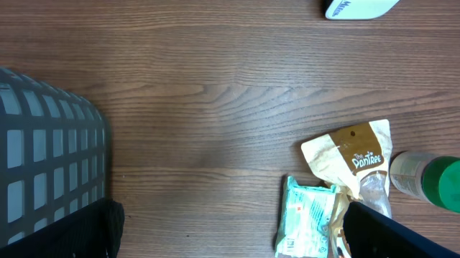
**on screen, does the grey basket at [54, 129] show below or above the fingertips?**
above

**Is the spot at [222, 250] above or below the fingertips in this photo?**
below

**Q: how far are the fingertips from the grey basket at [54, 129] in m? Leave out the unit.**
0.184

